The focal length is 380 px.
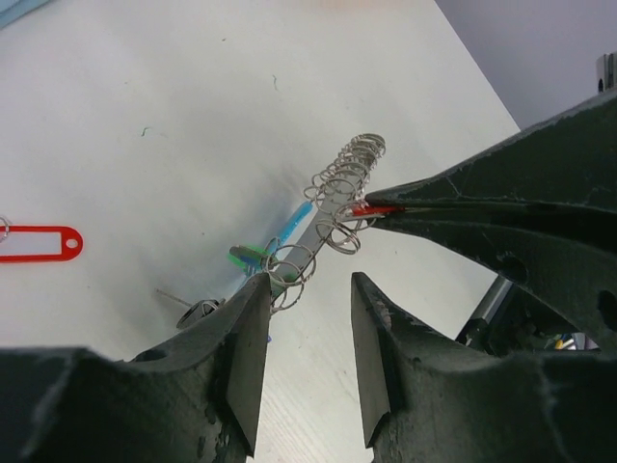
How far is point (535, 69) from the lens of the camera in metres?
0.563

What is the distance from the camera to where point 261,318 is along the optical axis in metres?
0.121

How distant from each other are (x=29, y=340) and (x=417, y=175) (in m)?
0.368

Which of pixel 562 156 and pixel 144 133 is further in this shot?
pixel 144 133

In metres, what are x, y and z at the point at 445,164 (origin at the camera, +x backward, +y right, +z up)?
(-0.451, 0.158, 0.080)

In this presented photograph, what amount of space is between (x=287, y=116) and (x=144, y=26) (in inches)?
5.38

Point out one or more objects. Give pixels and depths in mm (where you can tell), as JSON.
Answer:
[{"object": "keyring", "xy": [337, 193]}, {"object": "light-blue segment", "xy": [297, 220], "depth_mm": 310}, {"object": "green key tag", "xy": [249, 256], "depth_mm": 281}]

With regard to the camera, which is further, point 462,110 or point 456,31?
point 456,31

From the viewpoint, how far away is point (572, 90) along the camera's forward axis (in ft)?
1.794

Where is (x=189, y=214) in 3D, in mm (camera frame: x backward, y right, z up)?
(-275, -91, 12)

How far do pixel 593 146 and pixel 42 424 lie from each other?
0.087 m

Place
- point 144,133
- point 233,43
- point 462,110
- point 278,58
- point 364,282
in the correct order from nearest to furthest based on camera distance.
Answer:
point 364,282
point 144,133
point 233,43
point 278,58
point 462,110

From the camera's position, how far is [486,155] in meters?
0.101

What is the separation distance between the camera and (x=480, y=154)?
0.104 metres

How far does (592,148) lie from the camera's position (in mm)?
68

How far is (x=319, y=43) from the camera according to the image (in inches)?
15.85

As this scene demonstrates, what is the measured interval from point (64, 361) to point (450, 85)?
1.844 ft

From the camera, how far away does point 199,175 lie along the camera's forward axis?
0.288 m
